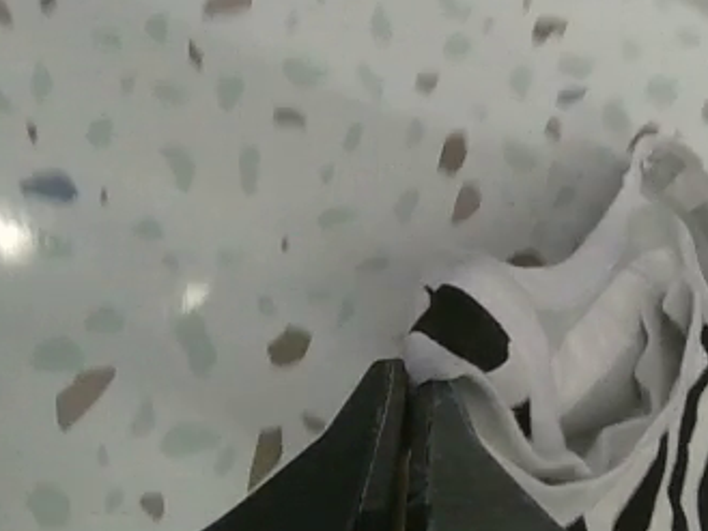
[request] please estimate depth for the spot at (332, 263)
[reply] 36.0 cm
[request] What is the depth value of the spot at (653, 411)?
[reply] 35.3 cm
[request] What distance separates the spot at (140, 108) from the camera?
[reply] 34.2 cm
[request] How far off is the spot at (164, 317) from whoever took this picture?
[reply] 34.0 cm
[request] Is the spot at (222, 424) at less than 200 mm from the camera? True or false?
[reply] False
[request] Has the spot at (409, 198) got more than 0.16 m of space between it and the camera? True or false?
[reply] True
